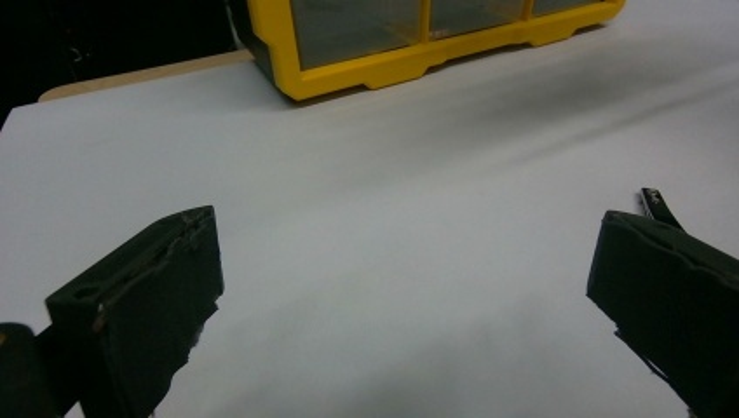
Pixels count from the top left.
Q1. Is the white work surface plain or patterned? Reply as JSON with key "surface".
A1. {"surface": "plain"}

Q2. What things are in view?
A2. Yellow-framed organiser, white surface, dark gripper fingers, small dark object

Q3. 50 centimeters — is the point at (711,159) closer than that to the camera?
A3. yes

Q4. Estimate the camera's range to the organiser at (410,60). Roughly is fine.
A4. 33 centimeters

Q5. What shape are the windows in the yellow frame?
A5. They look roughly rectangular.

